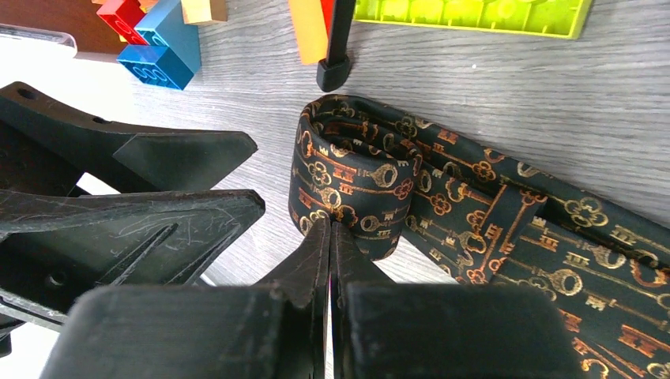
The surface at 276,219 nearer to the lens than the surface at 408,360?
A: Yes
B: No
B
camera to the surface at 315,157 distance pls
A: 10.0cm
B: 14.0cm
B
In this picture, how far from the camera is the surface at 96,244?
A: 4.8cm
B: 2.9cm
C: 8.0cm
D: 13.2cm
D
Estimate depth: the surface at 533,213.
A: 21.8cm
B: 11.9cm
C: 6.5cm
B
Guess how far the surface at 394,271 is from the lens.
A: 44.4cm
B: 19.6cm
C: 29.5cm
B
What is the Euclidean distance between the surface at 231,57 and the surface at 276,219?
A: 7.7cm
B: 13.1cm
B
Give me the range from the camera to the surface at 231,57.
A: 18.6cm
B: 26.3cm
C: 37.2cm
B
